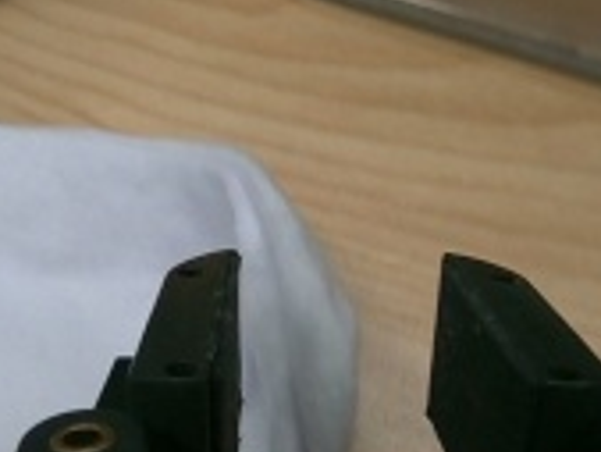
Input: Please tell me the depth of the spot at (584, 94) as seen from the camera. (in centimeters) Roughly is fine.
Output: Roughly 19 cm from the viewpoint.
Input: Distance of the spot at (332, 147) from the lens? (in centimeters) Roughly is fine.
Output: Close to 18 cm.
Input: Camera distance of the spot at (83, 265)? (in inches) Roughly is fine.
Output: I'd say 6 in.
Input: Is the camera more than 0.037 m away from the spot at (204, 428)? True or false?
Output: True
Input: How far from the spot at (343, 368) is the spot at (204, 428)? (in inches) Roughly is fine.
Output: Roughly 3 in in a straight line.
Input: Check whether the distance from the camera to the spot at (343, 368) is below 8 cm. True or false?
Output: False
